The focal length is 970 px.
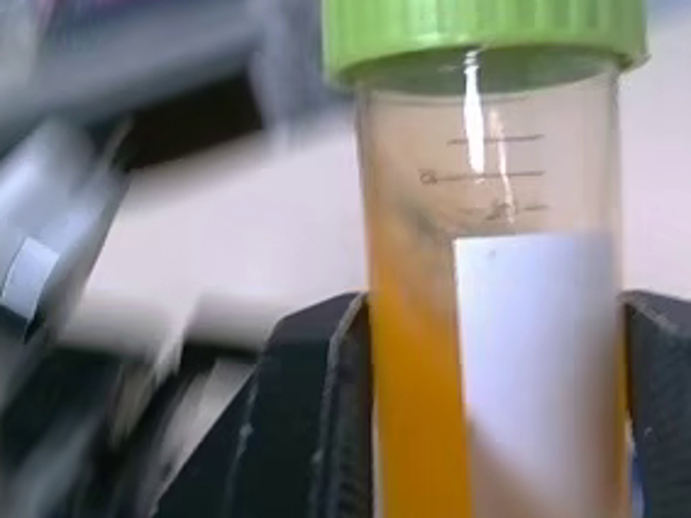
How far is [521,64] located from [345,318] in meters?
0.031

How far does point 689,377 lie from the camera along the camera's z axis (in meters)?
0.082

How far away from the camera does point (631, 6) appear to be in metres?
0.098

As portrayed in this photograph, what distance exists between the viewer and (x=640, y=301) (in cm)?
10.3

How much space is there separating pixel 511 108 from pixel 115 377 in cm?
19.0

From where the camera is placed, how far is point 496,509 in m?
0.096

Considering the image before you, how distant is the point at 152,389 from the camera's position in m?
0.265

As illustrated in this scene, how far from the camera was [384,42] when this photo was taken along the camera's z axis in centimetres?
9.4

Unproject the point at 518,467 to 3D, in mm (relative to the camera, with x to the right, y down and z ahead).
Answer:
(18, 21, 96)

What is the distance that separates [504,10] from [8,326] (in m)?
0.178

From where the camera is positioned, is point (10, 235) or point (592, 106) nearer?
point (592, 106)

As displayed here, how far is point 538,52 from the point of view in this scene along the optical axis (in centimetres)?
9.4

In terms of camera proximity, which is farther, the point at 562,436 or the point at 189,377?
the point at 189,377

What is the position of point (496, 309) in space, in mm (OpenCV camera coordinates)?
(15, 5, 94)

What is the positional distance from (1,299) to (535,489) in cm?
16.8

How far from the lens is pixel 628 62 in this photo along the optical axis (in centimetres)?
10.0

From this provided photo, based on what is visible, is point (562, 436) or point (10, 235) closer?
point (562, 436)

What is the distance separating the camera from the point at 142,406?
26.1cm

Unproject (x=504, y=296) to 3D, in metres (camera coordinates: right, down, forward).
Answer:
(0.016, 0.004, 0.094)
